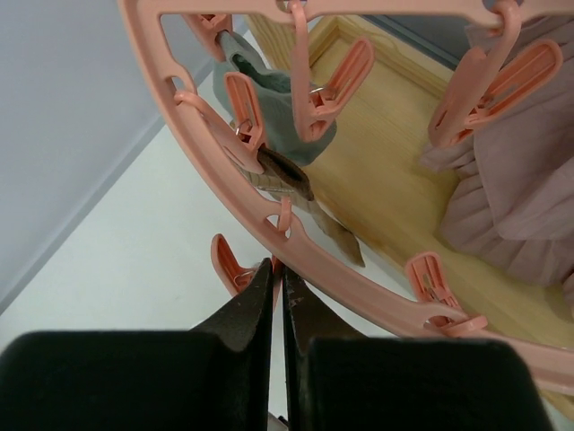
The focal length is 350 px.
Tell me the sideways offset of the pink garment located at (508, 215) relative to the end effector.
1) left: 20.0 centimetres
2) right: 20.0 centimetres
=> 2
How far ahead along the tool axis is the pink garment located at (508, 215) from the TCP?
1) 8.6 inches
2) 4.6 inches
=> 2
